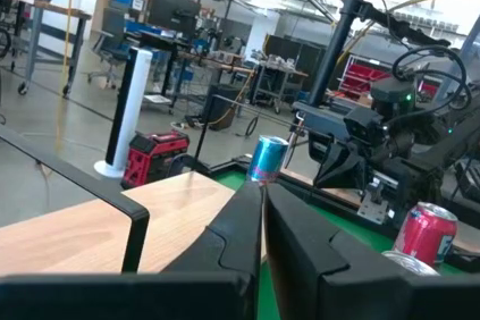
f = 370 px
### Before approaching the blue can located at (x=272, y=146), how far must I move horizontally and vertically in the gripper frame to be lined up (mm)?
right 45 millimeters; down 124 millimeters

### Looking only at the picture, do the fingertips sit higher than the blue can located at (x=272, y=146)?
no

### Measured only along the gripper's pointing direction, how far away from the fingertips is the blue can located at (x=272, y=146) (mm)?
around 348 millimeters

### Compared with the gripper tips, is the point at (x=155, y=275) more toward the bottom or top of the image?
bottom

